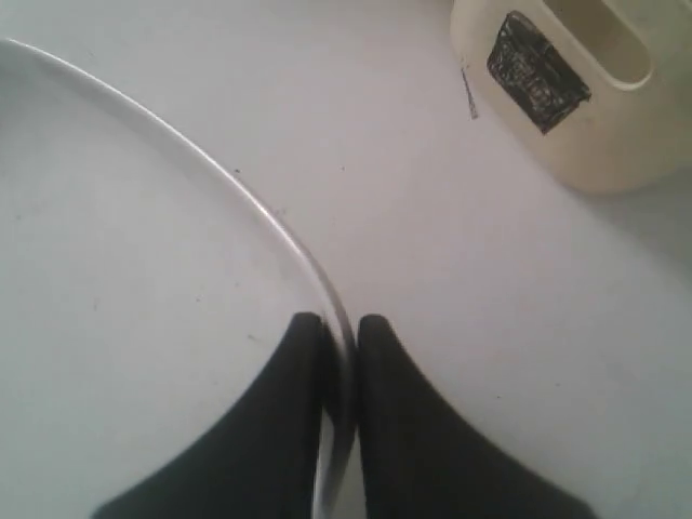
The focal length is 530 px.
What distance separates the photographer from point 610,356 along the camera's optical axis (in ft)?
0.979

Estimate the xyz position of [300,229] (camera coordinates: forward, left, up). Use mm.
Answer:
(310, 26, 4)

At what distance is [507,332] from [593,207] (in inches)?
3.82

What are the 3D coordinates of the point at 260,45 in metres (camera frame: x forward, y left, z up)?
(0.347, 0.055, 0.123)

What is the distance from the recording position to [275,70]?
0.342 m

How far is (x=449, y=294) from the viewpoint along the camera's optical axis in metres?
0.303

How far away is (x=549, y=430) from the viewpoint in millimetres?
283

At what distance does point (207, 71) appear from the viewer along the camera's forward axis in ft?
1.109

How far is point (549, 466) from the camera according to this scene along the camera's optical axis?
10.95 inches

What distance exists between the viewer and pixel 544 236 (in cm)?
31.8

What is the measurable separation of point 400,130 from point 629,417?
0.207m

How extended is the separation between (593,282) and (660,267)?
0.141ft

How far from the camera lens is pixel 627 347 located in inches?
11.84

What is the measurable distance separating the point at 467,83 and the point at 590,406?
0.671 feet

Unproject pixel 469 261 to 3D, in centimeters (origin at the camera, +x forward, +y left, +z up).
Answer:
(31.0, -7.3, -1.4)

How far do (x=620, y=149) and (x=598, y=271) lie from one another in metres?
0.081

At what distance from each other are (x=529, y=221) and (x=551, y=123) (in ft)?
0.199

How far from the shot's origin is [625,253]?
1.044 feet
